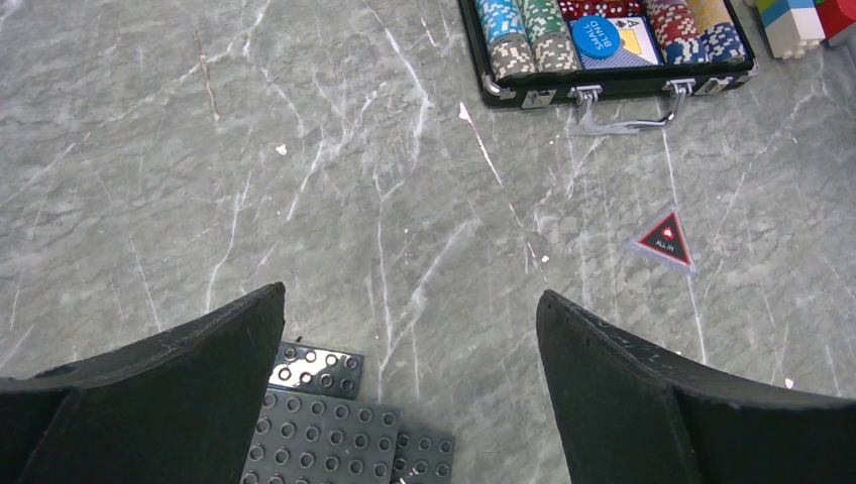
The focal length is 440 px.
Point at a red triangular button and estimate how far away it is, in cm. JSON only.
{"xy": [664, 241], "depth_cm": 41.4}
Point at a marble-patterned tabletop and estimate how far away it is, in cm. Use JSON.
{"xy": [304, 151], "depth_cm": 39.8}
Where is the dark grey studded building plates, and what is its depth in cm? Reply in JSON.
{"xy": [334, 429], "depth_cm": 28.8}
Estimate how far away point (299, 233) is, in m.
0.38
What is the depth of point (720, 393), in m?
0.07
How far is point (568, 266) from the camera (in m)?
0.40
